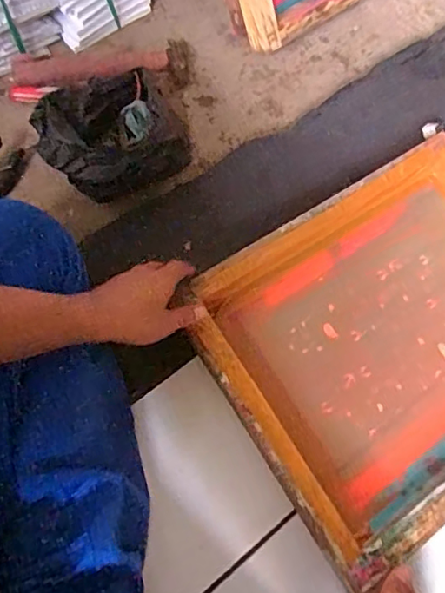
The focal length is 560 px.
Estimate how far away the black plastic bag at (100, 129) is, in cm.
76.1
